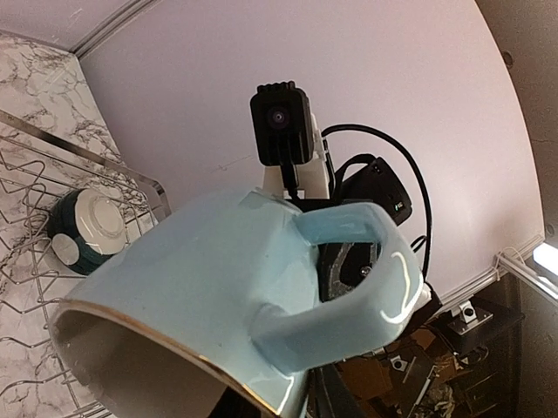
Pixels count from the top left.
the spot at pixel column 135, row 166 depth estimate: 60.8 cm
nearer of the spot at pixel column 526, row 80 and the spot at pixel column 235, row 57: the spot at pixel column 235, row 57
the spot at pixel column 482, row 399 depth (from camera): 289.5 cm
